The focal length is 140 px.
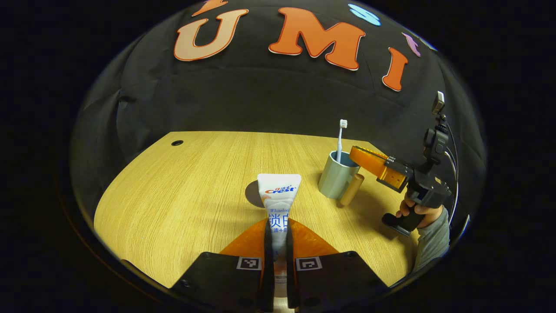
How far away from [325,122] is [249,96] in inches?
15.33

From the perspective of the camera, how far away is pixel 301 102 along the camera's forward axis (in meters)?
0.558

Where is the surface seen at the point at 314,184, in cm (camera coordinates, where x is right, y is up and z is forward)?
(10.7, -8.3, 40.0)

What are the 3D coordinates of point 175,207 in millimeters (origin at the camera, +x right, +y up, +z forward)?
(-258, -132, 257)

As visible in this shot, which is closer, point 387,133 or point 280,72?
point 280,72

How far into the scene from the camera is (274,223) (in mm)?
117

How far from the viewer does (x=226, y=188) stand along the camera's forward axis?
35.1cm

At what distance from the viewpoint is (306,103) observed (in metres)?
0.562

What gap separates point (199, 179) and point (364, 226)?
0.476 metres

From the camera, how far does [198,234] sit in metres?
0.210

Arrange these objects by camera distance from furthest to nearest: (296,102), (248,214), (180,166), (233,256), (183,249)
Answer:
(296,102)
(180,166)
(248,214)
(183,249)
(233,256)

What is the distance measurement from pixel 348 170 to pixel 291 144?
37.0 centimetres

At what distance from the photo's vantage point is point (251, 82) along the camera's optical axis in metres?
0.474

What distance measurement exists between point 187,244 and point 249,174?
28.9cm

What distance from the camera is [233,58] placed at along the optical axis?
0.381 meters

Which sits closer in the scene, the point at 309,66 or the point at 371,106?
the point at 309,66

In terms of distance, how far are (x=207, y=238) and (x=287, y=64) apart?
667 mm

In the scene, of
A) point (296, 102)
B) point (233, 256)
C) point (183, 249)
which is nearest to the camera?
point (233, 256)

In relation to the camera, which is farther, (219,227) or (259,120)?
(259,120)

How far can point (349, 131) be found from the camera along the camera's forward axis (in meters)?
0.678

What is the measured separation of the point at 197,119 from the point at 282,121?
1.345 feet

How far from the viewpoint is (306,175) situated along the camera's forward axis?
1.437 feet

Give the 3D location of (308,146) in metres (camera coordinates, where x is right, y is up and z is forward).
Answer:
(0.137, 0.074, 0.633)
